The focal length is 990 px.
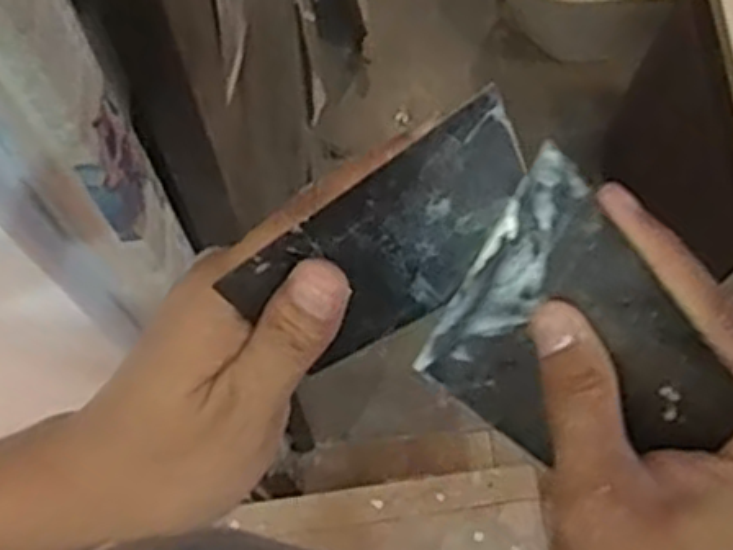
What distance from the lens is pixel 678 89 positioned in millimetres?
1948

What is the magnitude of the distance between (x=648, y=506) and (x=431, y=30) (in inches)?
93.65

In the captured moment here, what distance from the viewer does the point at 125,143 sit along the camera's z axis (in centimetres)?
61.2

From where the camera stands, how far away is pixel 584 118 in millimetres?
2337

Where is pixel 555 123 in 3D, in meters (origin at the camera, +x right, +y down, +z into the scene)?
(0.456, -0.365, 2.394)

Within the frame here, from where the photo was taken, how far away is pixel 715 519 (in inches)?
11.46

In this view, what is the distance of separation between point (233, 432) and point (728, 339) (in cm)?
15.2

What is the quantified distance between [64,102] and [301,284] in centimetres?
25.2

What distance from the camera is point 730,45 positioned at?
5.729ft

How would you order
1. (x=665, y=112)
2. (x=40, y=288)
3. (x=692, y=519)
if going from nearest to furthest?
(x=692, y=519) < (x=40, y=288) < (x=665, y=112)

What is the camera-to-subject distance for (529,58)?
241.6 cm

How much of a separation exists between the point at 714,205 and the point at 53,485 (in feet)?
5.797

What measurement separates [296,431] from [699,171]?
0.968 meters

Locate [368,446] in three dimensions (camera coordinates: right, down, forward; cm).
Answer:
(0.5, 37.6, 218.7)

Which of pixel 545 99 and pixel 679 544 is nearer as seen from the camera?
pixel 679 544

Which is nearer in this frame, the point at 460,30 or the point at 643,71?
the point at 643,71

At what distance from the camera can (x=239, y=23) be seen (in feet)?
2.852

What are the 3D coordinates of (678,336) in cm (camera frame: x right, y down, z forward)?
(9.3, 1.8, 29.5)

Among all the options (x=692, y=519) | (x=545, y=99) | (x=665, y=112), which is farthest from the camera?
(x=545, y=99)

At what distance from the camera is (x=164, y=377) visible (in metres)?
0.307

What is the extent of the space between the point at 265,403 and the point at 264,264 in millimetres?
46

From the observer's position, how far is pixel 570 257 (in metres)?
0.319

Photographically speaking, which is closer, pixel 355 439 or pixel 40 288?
pixel 40 288
